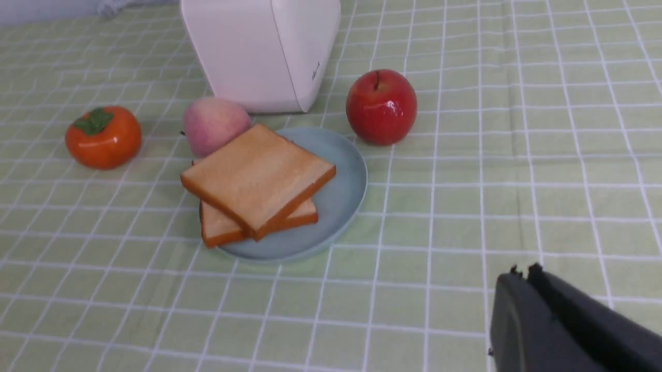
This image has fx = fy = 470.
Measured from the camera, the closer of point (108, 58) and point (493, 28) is point (493, 28).
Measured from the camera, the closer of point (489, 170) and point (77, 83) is point (489, 170).
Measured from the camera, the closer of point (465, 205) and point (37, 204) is point (465, 205).
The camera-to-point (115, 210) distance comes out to 564 millimetres.
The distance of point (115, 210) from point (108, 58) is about 392 millimetres.
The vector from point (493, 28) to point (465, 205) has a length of 317 millimetres.
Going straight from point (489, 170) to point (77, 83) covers 685 millimetres.
